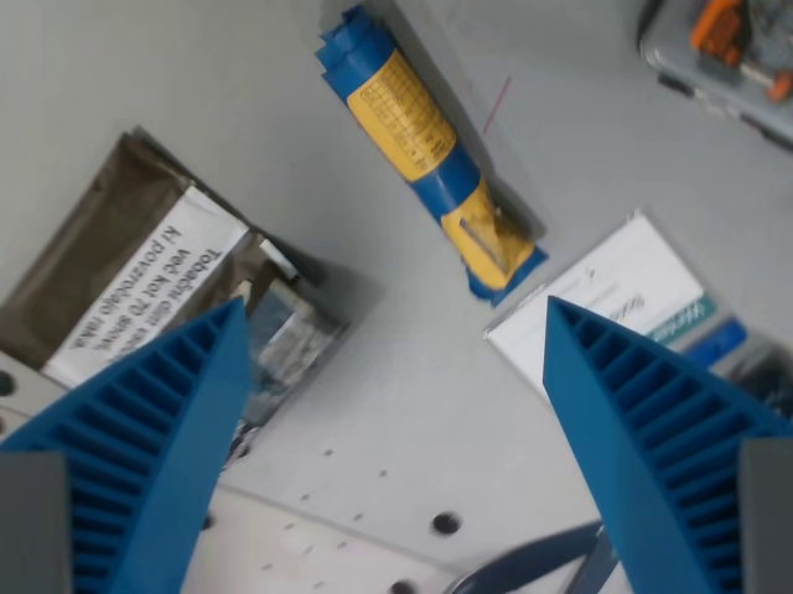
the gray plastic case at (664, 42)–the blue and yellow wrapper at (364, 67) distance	0.133 metres.
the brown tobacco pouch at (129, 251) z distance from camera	0.394 metres.
